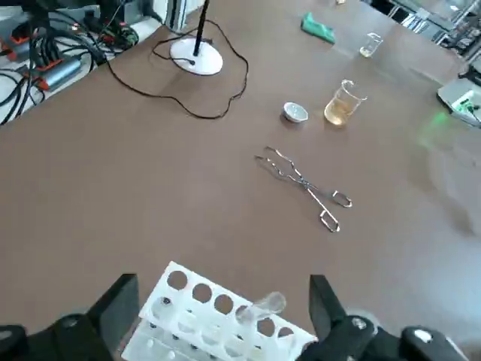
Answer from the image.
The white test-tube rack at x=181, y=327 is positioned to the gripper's left.
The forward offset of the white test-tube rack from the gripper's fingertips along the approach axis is 14.3 cm.
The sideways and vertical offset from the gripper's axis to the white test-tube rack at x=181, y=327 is 6.0 cm left and 12.3 cm down.
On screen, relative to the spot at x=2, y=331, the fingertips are higher.
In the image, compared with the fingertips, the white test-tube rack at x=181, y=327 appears lower.
